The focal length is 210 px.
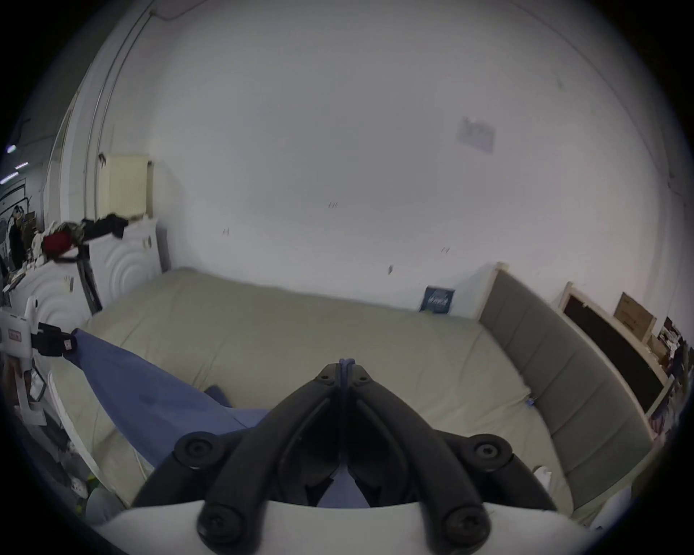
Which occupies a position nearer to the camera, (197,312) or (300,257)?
(197,312)

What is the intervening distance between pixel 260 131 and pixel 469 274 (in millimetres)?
1387

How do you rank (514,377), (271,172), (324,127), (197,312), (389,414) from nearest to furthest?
(389,414), (514,377), (197,312), (324,127), (271,172)

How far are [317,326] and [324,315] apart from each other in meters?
0.102

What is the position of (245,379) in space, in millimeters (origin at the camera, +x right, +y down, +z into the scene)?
(-309, 307, 526)

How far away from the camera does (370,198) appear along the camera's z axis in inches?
37.07

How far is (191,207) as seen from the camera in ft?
3.350

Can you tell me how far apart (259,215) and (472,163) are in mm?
1158

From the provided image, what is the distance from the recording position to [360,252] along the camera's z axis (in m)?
1.041

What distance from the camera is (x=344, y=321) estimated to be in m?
0.927

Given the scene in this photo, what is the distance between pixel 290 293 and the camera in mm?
1096

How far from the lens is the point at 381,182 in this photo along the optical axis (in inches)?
35.82

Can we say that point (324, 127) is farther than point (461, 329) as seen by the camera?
No

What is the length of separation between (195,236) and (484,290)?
5.975 feet

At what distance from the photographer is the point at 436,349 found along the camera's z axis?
2.581 ft

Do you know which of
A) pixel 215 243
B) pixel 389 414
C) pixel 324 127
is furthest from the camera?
pixel 215 243

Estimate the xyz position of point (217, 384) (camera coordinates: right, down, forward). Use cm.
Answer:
(-38.2, 31.6, 47.5)

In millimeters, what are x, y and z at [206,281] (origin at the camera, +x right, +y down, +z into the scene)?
(-836, 20, 1040)

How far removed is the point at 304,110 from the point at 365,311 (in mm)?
1093

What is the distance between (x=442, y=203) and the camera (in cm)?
91.2

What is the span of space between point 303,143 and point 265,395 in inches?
42.02

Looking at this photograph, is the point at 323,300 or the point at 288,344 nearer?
the point at 288,344

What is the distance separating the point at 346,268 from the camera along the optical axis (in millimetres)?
1077
